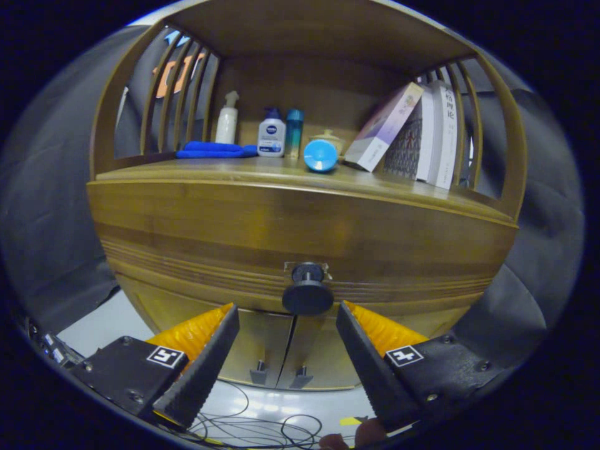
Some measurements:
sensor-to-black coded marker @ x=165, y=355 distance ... 55 millimetres
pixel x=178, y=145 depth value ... 349 millimetres
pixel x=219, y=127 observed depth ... 433 millimetres
